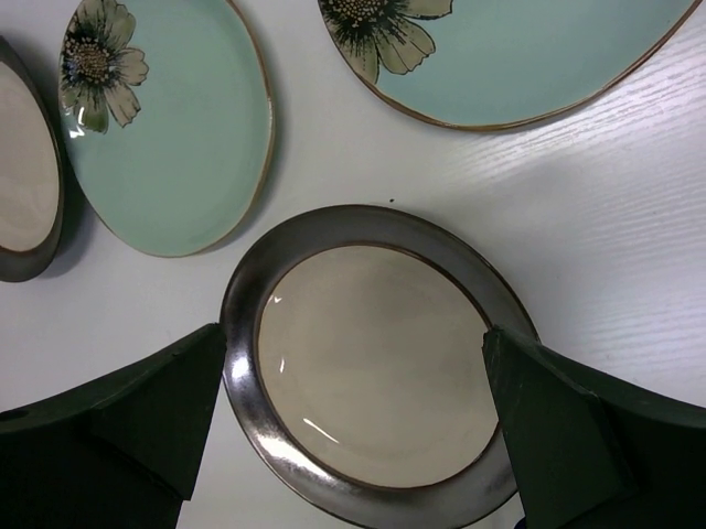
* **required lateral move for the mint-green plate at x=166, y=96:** left
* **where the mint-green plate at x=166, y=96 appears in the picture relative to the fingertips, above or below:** above
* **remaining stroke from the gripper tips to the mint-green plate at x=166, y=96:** 22.3cm
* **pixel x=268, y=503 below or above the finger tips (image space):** below
